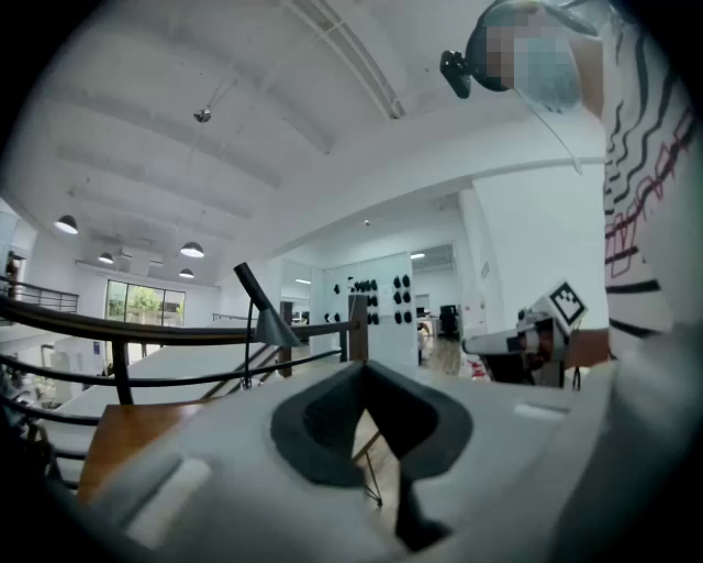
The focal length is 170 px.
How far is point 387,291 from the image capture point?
12.225 feet

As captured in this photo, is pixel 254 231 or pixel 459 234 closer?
pixel 459 234

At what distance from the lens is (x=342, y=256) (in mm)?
4353

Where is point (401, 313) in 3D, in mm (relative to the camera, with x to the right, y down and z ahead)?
(942, 781, 3515)

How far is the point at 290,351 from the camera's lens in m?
2.376

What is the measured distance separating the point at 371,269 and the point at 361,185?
7.778 ft

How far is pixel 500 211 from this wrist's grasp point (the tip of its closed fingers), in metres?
1.569

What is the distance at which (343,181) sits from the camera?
78.57 inches

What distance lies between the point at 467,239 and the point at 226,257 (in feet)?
21.521

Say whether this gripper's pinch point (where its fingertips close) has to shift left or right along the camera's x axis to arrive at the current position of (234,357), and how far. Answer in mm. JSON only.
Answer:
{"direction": "left", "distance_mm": 1604}

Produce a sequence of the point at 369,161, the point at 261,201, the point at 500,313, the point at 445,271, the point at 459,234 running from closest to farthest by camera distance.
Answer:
the point at 500,313 < the point at 369,161 < the point at 459,234 < the point at 261,201 < the point at 445,271

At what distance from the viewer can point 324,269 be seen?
15.302 ft

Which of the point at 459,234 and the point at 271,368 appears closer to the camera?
the point at 271,368

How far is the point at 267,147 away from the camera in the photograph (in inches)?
83.69

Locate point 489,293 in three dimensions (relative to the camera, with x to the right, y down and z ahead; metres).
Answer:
(1.397, 0.159, 1.502)

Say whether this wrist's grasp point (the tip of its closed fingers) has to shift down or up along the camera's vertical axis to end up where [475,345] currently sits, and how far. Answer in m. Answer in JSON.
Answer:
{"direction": "down", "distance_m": 0.026}

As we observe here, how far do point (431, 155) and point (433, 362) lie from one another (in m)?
3.803

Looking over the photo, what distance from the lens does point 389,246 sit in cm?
372.5

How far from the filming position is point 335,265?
14.554ft

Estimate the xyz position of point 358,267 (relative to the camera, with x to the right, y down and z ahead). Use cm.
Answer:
(1.0, -26.4, 417.2)

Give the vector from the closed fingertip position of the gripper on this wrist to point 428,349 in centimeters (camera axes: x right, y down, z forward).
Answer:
(193.2, 190.0, 405.5)

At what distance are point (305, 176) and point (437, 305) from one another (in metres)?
5.279

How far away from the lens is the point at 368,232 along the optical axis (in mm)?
4044

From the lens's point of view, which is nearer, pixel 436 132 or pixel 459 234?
pixel 436 132

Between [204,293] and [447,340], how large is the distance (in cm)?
908.7

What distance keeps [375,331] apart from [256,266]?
10.402 feet

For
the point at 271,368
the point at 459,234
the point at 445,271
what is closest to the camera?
the point at 271,368
